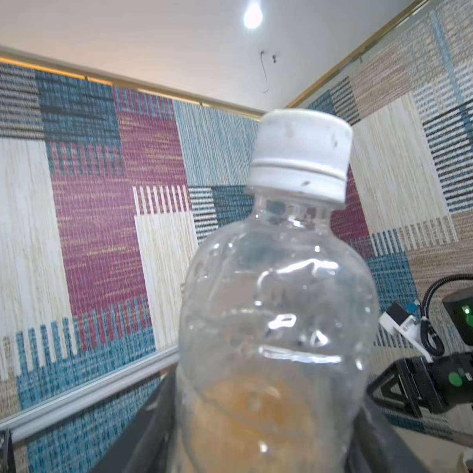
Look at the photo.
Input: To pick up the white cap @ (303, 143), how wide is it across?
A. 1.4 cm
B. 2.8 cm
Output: B
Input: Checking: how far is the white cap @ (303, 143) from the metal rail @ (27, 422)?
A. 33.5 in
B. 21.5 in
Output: B
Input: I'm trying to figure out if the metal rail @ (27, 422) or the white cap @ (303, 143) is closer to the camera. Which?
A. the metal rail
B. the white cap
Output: B
